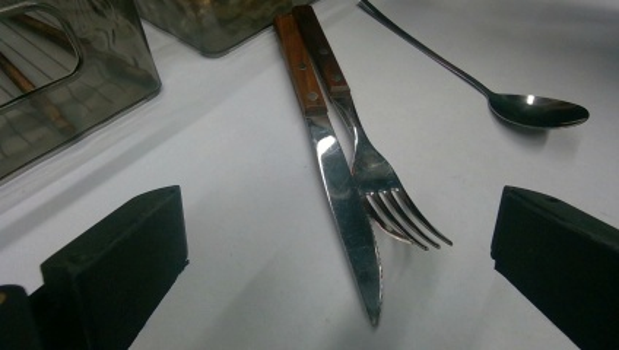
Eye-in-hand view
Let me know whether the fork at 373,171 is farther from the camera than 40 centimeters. Nope
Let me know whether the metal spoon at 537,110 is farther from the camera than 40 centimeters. Nope
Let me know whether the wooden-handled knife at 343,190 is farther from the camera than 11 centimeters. Yep
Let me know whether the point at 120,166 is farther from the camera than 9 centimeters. Yep
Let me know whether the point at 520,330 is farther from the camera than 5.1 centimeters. Yep
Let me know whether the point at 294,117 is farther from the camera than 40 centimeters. Nope
